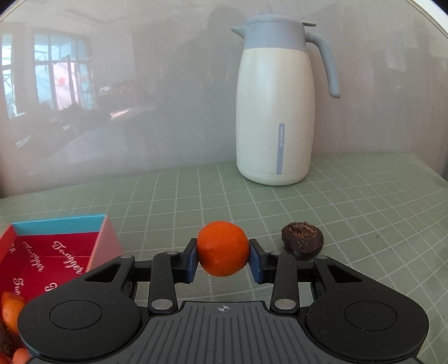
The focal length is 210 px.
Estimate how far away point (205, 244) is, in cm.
13.0
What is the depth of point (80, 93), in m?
0.31
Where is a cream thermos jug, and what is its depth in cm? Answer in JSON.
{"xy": [276, 84], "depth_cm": 25.0}
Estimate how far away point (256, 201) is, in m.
0.29
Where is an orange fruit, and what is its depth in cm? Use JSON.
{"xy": [223, 243], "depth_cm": 12.8}
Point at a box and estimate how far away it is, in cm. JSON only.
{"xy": [50, 244], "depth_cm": 18.7}
